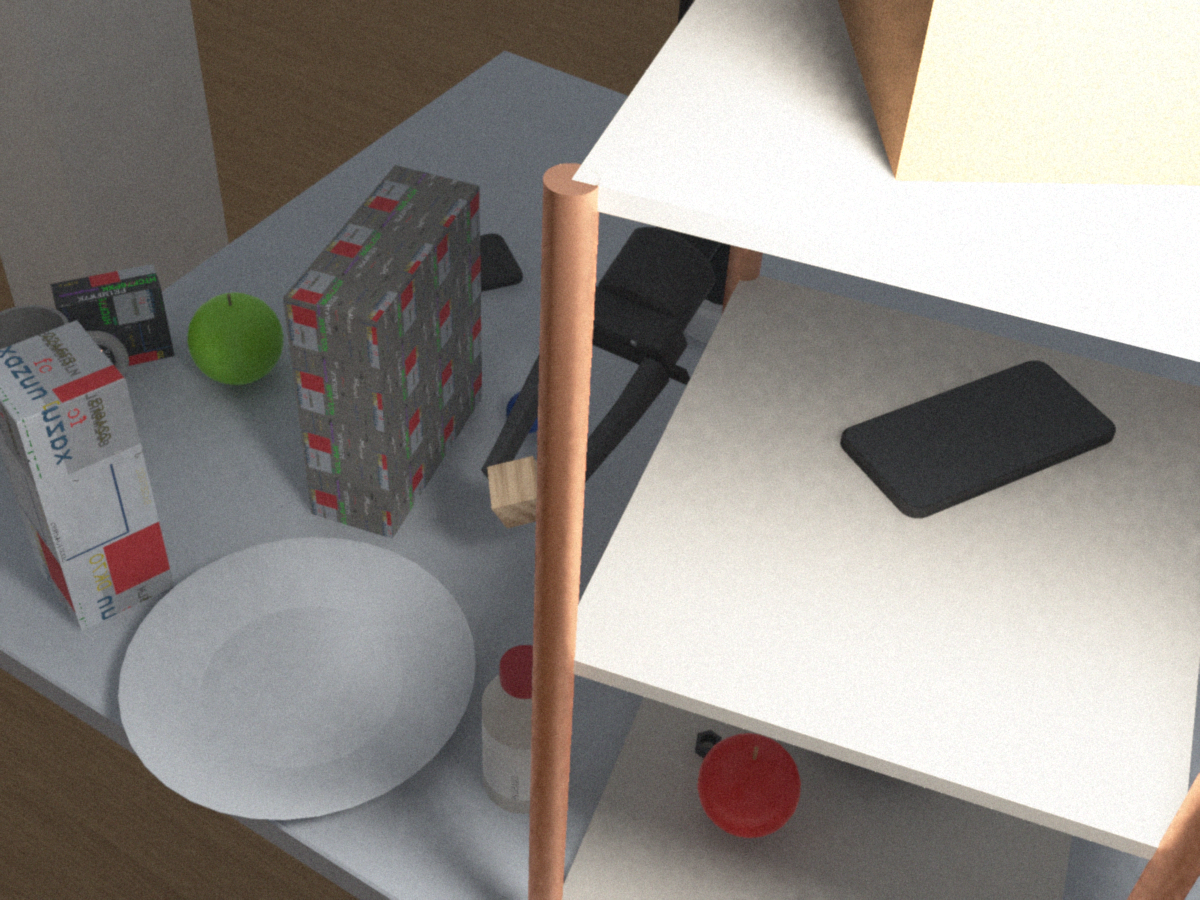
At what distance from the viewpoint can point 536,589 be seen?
647mm

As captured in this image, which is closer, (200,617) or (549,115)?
(200,617)

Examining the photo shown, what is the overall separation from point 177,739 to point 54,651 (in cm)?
12.7

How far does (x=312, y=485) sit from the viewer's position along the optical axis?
1.08 m

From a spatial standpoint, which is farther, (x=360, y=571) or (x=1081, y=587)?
(x=360, y=571)

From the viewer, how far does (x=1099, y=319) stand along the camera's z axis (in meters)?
0.47

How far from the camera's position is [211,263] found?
1320mm

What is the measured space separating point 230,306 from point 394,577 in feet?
0.92

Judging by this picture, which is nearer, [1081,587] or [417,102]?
[1081,587]

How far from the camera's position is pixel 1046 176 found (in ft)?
1.69

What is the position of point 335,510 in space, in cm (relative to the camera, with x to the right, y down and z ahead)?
(-19.5, 4.5, 109.4)

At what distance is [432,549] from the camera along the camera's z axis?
3.570 feet

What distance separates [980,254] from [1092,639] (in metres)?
0.29

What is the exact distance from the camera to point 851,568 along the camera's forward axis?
73.1 cm

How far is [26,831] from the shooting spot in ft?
6.36

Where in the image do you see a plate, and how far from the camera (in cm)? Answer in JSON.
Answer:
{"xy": [296, 678], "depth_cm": 99.4}

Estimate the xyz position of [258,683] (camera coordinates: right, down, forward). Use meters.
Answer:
(-0.227, 0.156, 0.990)

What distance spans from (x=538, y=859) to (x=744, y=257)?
1.196 feet
